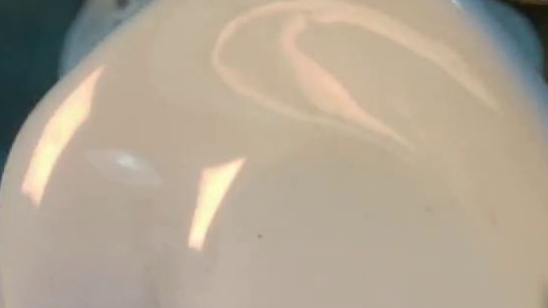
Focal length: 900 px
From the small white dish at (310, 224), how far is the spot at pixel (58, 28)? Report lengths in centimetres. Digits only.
41.1
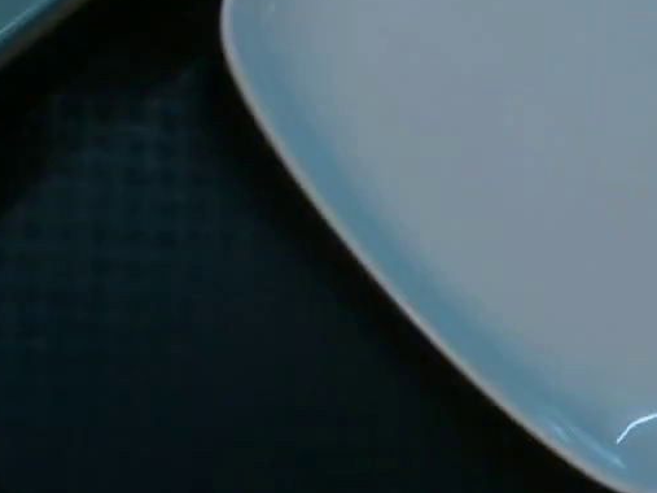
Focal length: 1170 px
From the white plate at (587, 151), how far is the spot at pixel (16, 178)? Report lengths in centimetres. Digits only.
20.0
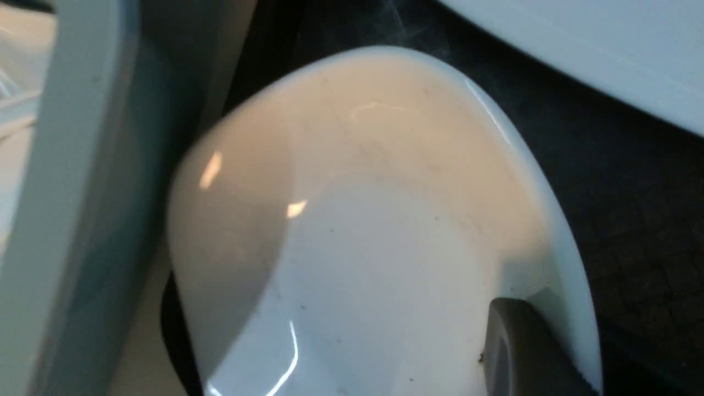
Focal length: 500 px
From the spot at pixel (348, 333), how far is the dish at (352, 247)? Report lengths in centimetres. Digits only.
2.5
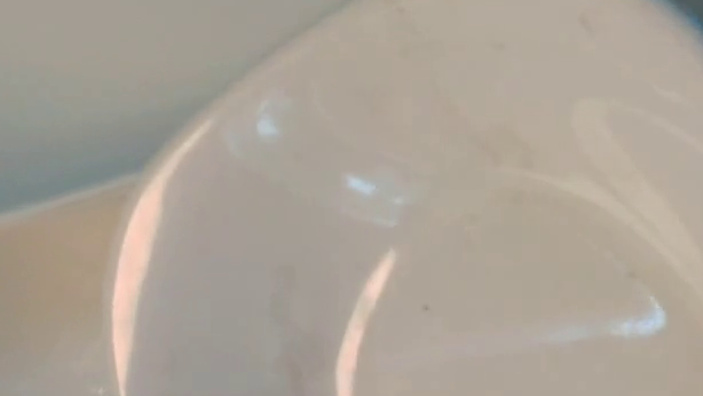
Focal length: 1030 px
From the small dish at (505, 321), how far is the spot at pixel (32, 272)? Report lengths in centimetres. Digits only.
22.6
